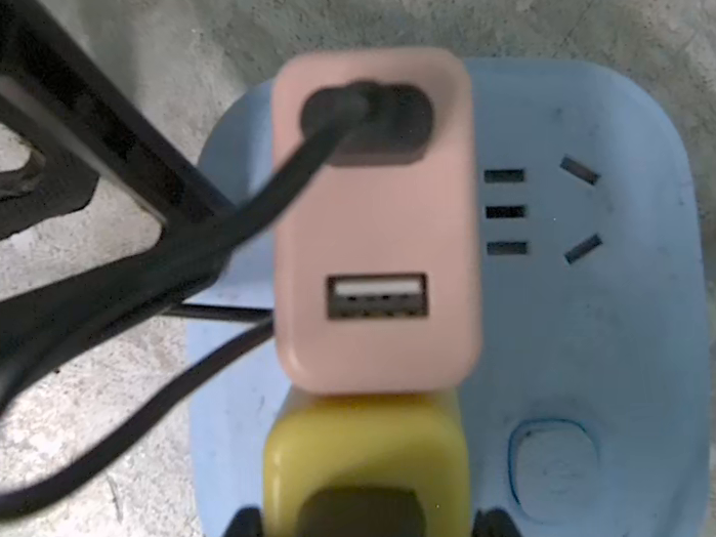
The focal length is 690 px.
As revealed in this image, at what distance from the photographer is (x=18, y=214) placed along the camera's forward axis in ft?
0.459

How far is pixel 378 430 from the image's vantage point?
0.276 ft

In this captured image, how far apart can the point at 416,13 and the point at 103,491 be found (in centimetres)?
12.3

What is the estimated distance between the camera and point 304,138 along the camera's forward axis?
0.253 ft

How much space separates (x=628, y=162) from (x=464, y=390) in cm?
5.0

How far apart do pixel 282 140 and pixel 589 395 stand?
0.079 m

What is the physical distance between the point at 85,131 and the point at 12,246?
0.272ft

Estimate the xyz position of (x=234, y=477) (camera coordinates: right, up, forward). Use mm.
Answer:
(-23, -34, 133)

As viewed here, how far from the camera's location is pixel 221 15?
15.5cm

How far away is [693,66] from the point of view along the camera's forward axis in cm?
15.4

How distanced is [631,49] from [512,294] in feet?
0.216

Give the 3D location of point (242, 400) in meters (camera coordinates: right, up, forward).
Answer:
(-0.021, -0.021, 0.132)

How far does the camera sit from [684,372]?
0.130m

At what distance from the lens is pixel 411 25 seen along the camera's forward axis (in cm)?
15.4

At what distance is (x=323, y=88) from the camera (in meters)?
0.079

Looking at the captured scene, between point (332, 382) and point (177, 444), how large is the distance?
89 mm

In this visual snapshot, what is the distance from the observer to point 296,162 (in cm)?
7.4

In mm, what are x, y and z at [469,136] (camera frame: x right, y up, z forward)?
(13, 15, 82)
